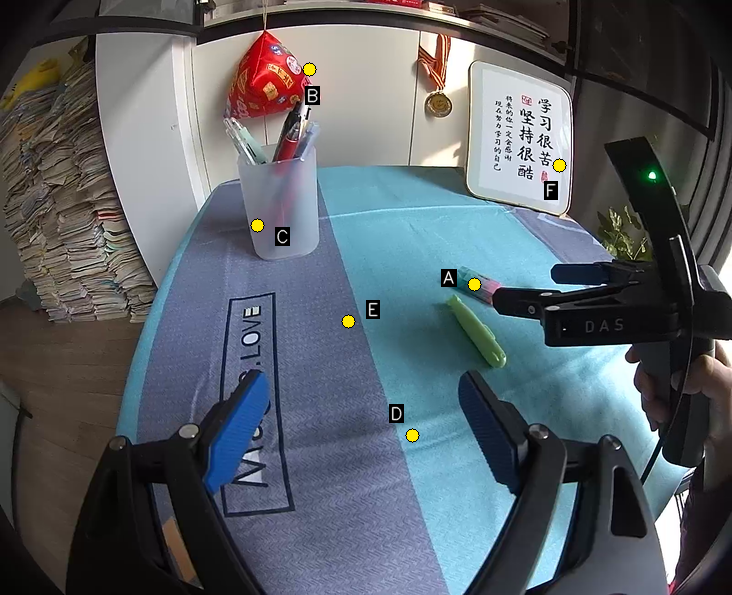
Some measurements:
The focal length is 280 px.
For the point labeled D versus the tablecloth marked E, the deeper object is the tablecloth marked E.
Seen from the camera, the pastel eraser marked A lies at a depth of 0.222 metres.
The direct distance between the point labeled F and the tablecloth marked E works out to 0.423 metres.
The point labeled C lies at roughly 0.226 metres from the camera.
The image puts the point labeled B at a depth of 0.452 metres.
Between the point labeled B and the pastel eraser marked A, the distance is 0.580 metres.
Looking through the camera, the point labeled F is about 0.340 metres away.
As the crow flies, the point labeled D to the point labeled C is 0.202 metres.
